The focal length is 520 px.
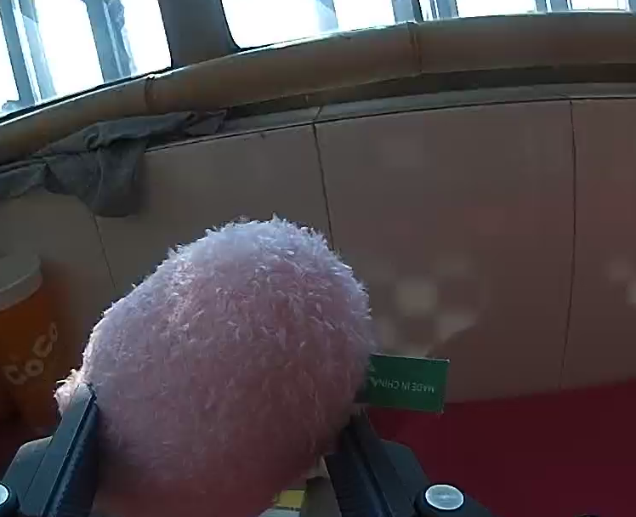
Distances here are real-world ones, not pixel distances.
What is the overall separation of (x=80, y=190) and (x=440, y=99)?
0.295 m

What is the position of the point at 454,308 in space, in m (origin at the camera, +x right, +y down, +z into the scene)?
(0.113, 0.039, 0.418)

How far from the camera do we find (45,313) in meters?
0.418

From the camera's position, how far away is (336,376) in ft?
0.326

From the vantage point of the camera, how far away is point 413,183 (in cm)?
38.4

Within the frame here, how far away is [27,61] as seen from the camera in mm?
569

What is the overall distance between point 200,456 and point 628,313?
16.99 inches

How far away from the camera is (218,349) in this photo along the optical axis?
0.316 feet

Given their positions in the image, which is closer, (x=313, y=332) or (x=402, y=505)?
(x=402, y=505)

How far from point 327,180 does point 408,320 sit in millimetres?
133

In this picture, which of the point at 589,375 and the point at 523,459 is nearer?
the point at 523,459

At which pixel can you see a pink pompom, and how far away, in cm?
[233,382], 9.5 cm

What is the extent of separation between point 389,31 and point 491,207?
0.502 ft

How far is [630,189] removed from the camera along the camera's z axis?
1.201 feet

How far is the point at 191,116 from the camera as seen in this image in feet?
1.302

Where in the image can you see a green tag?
(407, 382)

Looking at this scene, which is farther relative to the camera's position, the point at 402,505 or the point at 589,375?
the point at 589,375

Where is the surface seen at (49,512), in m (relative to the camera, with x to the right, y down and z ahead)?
(-0.040, 0.039, 0.066)

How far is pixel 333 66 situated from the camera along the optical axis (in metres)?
0.386
